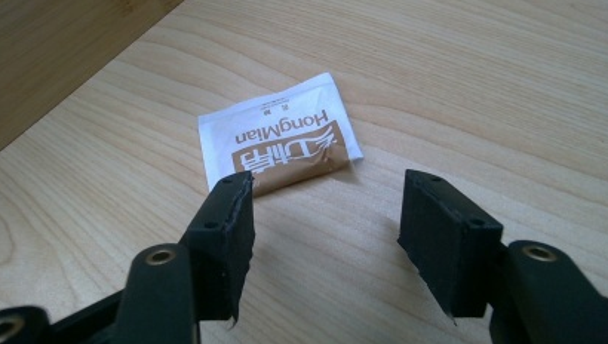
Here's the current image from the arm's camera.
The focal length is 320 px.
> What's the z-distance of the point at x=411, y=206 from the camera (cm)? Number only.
8.6
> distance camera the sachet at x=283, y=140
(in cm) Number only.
12.7
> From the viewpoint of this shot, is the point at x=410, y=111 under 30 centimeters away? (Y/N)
Y
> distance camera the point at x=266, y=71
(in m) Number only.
0.157
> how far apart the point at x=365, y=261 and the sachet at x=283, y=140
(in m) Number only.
0.055
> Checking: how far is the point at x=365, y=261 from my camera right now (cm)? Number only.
10.8
